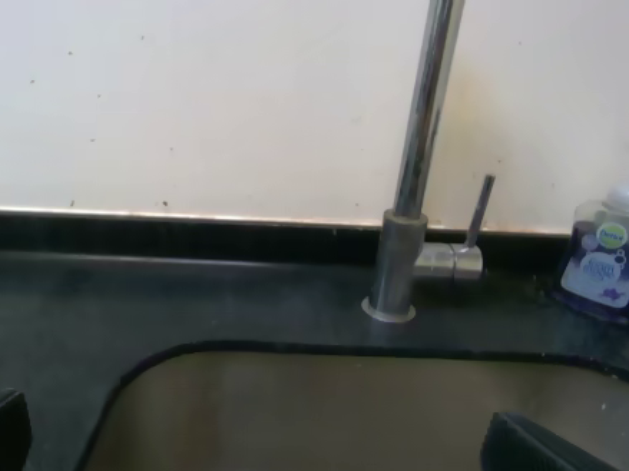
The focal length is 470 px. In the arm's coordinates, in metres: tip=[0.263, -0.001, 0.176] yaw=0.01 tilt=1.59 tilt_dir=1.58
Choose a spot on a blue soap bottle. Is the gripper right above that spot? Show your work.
Blue soap bottle: pixel (625, 236)
Going straight down, the gripper lands: below the picture
Offset right in the picture: about 0.318 m
Offset up in the picture: about 0.304 m
Picture right, in the arm's axes = (cos(yaw), sin(yaw)) = (cos(0.01), sin(0.01)) = (1.000, 0.010)
Picture up, in the arm's axes = (-sin(yaw), cos(yaw)) = (-0.010, 1.000)
Move = offset right * picture right + offset up * picture up = 0.318 * (1.000, 0.010) + 0.304 * (-0.010, 1.000) = (0.315, 0.307) m
Target = tip + move = (0.263, -0.001) + (0.315, 0.307) = (0.578, 0.306) m
Distance to move = sqrt(0.315^2 + 0.307^2) = 0.440 m
Lined up (within 0.02 m)? 0.440 >= 0.02, so no
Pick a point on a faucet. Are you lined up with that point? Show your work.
Faucet: pixel (409, 256)
Going straight down, the gripper lands: below the picture
Offset right in the picture: about 0.122 m
Offset up in the picture: about 0.277 m
Picture right, in the arm's axes = (cos(yaw), sin(yaw)) = (cos(0.01), sin(0.01)) = (1.000, 0.010)
Picture up, in the arm's axes = (-sin(yaw), cos(yaw)) = (-0.010, 1.000)
Move = offset right * picture right + offset up * picture up = 0.122 * (1.000, 0.010) + 0.277 * (-0.010, 1.000) = (0.119, 0.278) m
Target = tip + move = (0.263, -0.001) + (0.119, 0.278) = (0.382, 0.277) m
Distance to move = sqrt(0.119^2 + 0.278^2) = 0.302 m
Lined up (within 0.02 m)? 0.302 >= 0.02, so no
